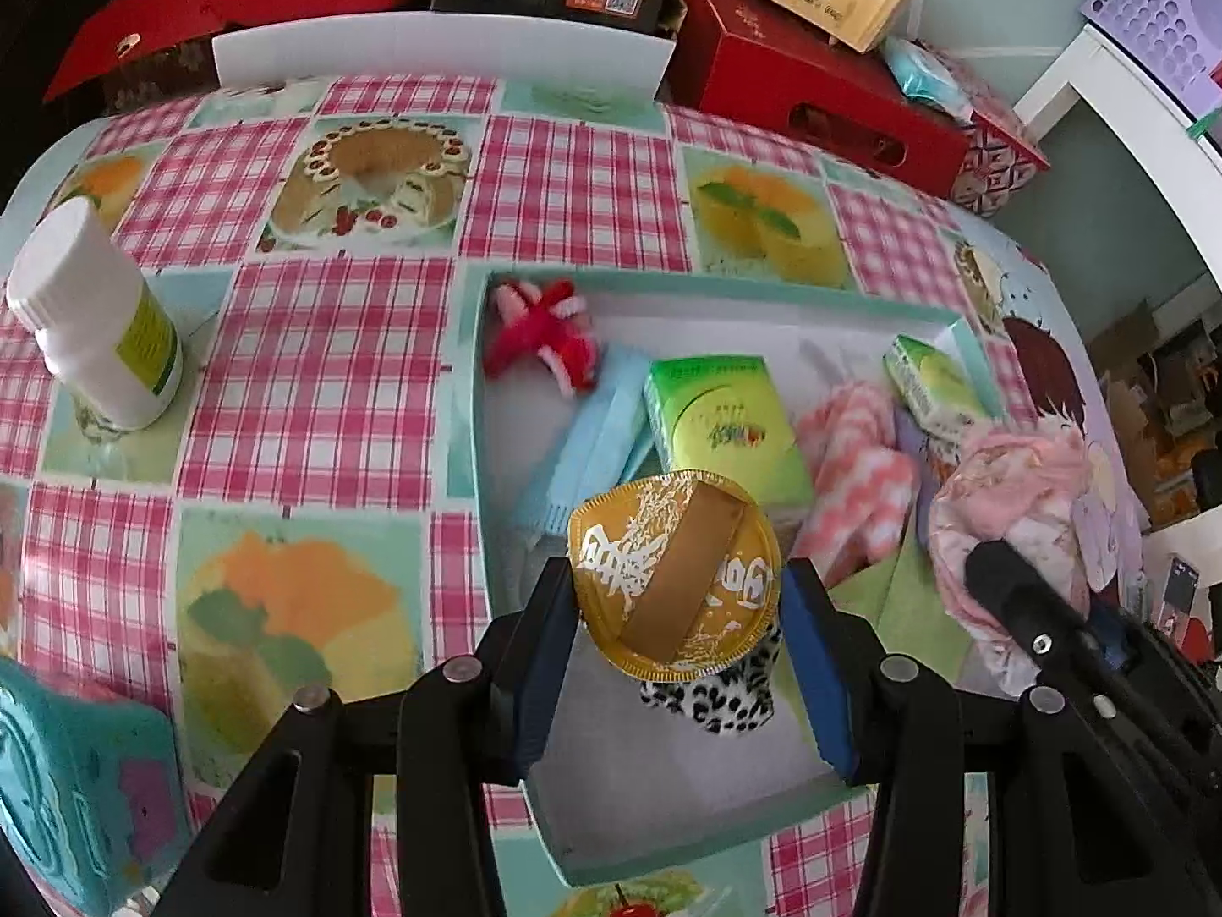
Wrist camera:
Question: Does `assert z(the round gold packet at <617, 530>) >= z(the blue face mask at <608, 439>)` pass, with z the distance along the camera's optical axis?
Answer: no

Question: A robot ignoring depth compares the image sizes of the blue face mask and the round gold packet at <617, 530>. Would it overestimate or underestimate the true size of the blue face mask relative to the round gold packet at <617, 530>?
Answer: underestimate

